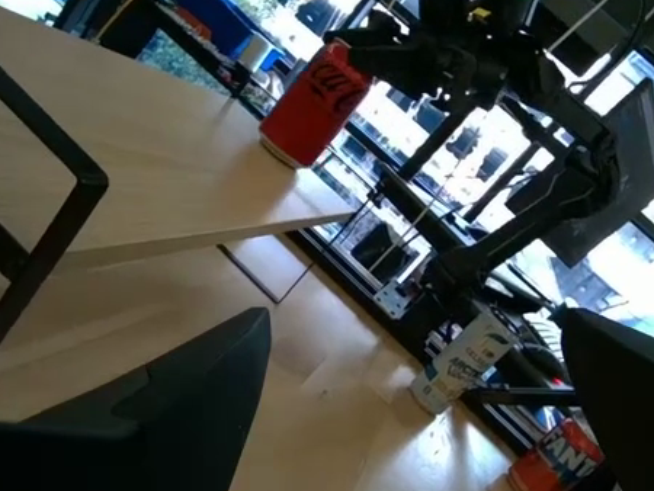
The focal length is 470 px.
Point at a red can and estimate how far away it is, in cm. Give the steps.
Pixel: (303, 124)
Edges: (292, 85), (342, 126)
Span in pixels = sqrt((342 - 292)**2 + (126 - 85)**2) = 65 px
Physical span ~ 6.0 cm
Distance = focal length * physical span / span in pixels = 470 * 6.0 / 65 = 43.4 cm
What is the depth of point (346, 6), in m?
3.272
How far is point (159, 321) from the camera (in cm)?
39.0
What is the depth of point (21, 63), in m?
0.235
